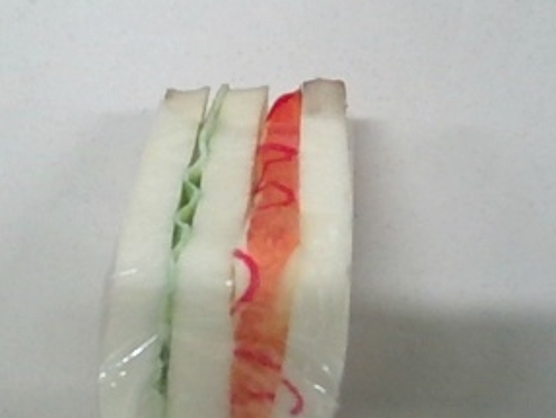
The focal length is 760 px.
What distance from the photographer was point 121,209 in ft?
0.747

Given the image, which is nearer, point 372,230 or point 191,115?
point 191,115

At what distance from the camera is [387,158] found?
224 mm

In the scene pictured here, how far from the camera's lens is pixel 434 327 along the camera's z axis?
22.5 centimetres

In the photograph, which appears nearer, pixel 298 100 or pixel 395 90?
pixel 298 100

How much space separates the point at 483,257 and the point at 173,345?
125 millimetres

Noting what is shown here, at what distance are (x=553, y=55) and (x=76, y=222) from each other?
0.149 meters

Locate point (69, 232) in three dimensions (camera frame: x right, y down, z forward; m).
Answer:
(-0.064, 0.007, 0.228)

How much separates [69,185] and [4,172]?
0.020 metres

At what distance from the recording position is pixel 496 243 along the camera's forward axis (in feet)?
0.736

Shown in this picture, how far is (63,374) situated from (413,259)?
113 millimetres

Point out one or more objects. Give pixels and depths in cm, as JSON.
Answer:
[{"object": "sandwich", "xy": [230, 313], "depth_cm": 13.0}]

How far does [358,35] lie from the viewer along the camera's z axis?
224 millimetres

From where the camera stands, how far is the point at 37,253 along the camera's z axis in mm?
229

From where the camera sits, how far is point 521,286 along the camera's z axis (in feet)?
0.738

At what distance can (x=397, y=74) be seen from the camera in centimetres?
22.4

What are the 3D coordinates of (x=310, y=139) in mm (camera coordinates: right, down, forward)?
(7, -15, 163)

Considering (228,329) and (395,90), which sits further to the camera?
(395,90)
